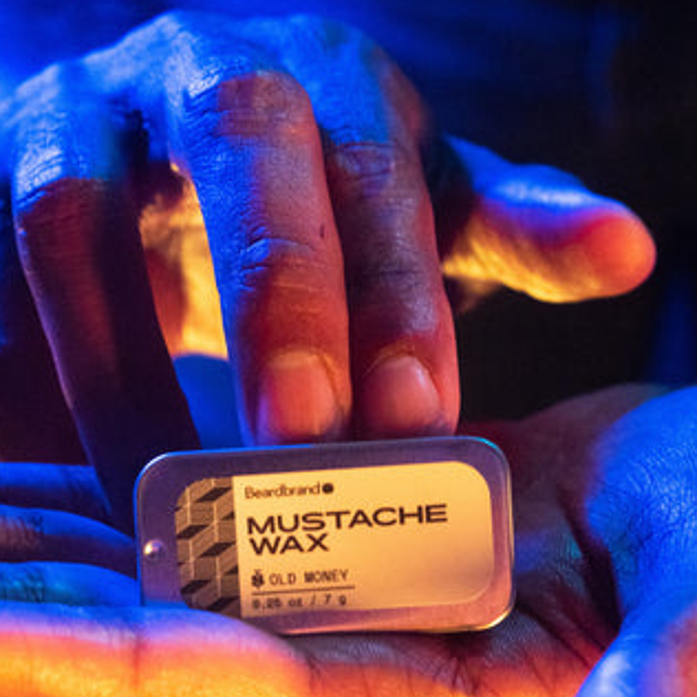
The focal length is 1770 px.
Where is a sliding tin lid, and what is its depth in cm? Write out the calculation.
Location: (334, 534)
Edges: (140, 530), (510, 539)
Size in the image = sqrt((510 - 140)^2 + (539 - 530)^2) = 370 px
Actual size: about 5.7 cm
Depth = focal length * actual size / size in the image = 1770 * 5.7 / 370 = 27.3 cm
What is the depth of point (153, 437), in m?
0.294
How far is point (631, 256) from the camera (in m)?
0.302
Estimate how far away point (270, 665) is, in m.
0.249
